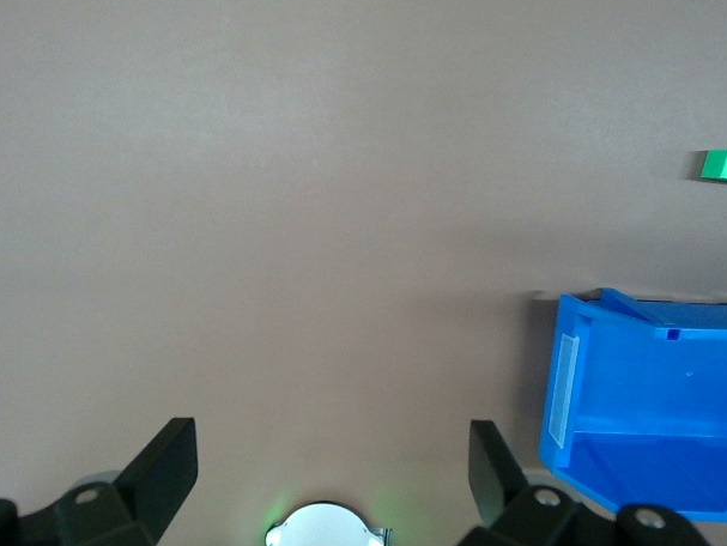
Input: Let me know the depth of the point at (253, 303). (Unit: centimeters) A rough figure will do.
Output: 66 cm
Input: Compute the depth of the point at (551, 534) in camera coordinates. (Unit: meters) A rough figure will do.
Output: 0.09 m
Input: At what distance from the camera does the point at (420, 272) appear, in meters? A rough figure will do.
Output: 0.64 m
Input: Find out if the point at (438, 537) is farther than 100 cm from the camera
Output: nope
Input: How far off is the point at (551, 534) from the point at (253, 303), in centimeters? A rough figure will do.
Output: 60 cm
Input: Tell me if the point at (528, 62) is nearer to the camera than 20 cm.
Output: nope
